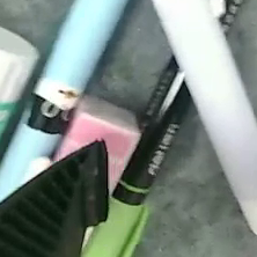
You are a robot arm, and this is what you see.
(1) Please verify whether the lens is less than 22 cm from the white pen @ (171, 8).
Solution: Yes
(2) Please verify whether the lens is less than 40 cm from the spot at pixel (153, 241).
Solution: Yes
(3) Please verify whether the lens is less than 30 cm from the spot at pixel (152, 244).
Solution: Yes
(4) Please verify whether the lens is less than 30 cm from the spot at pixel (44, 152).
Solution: Yes
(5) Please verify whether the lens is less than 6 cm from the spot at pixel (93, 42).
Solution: No
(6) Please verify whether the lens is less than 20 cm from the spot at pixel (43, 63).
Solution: Yes
